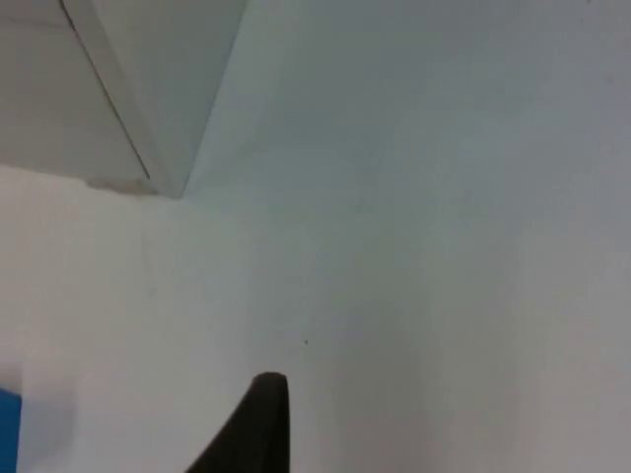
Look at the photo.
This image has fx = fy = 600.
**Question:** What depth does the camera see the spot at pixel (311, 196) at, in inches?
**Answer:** 17.5 in.

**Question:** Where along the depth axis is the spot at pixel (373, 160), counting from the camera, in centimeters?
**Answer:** 45.9 cm.

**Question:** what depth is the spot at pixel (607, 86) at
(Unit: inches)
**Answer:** 19.3 in.

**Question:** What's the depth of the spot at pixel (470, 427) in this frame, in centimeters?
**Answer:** 37.2 cm.

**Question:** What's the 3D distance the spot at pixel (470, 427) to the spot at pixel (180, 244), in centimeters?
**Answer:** 22.9 cm.

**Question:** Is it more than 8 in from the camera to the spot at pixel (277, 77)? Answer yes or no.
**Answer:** Yes.

